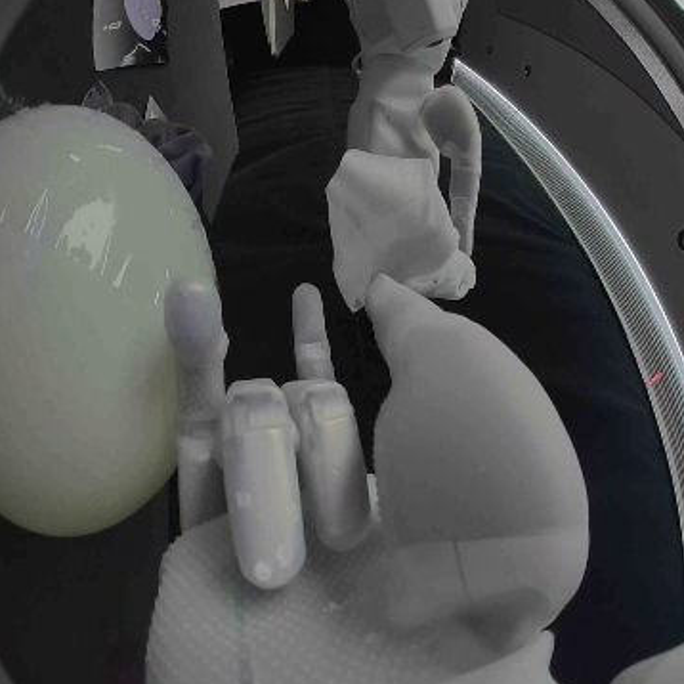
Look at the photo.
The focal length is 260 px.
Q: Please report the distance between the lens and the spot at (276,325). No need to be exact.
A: 70 cm, roughly.
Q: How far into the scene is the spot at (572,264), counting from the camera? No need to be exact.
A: Maybe 90 cm.
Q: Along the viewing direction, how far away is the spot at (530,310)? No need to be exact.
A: It's about 79 cm away.
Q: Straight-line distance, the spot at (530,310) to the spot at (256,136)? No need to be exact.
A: The distance is about 141 cm.
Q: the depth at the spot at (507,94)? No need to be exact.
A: Approximately 129 cm.
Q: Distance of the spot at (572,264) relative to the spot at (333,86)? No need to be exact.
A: Close to 172 cm.
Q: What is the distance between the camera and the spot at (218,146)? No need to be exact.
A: The depth is 45 cm.
